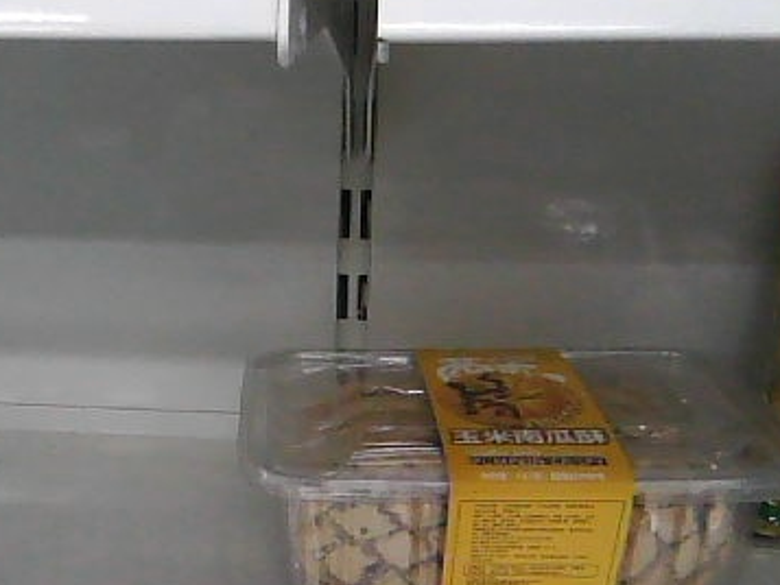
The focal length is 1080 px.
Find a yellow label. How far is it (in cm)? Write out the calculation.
Position in the image: (512, 487)
Edge pixels: (451, 497), (634, 484)
Size in pixels = √((634 - 451)² + (497 - 484)²) = 183 px
Physical size ≈ 7.2 cm
Distance = focal length · physical size / size in pixels = 1080 · 7.2 / 183 = 42.5 cm
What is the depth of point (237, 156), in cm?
60.3
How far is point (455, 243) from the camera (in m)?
0.608
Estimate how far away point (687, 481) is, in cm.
42.9
